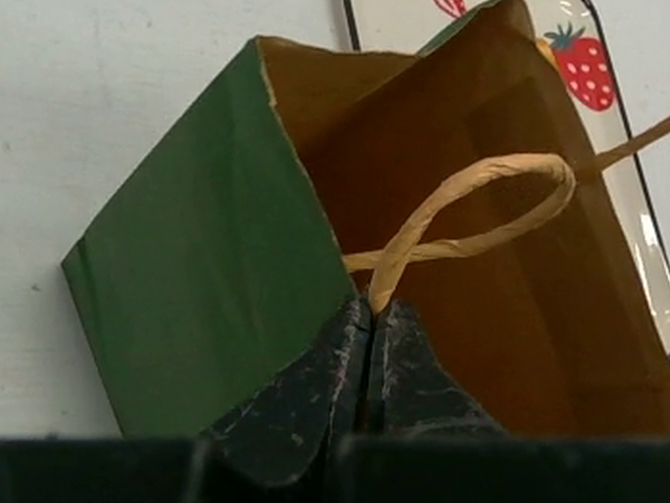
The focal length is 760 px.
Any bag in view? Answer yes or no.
Yes.
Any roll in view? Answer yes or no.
No.
